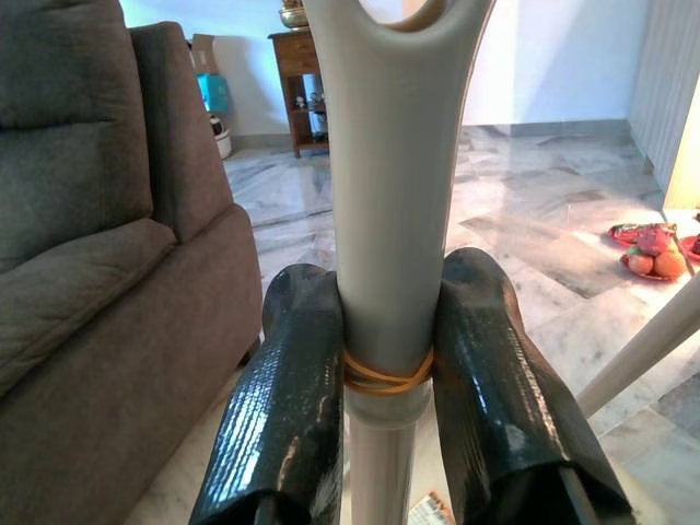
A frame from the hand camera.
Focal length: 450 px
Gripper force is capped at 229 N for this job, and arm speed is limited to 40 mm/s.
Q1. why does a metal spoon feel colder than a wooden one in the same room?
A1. Metal conducts heat away from your hand faster than wood does.

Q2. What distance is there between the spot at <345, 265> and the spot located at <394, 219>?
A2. 15 mm

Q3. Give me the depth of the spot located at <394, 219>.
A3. 71 mm

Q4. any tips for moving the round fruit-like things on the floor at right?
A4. Grip gently, don't squeeze or drop them.

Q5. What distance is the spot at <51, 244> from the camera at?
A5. 785 mm

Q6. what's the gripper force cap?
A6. 229 N

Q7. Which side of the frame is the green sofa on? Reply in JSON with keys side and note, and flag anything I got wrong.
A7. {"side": "left", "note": "the sofa is brown, not green"}

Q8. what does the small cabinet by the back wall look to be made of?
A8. It looks like it's made of wood.

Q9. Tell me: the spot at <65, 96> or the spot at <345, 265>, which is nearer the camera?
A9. the spot at <345, 265>

